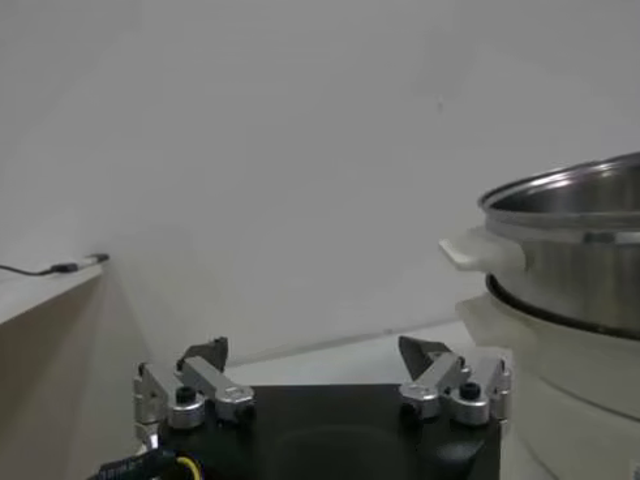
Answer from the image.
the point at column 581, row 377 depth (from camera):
11 inches.
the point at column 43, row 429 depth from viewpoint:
28 inches.
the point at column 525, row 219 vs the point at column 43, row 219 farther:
The point at column 43, row 219.
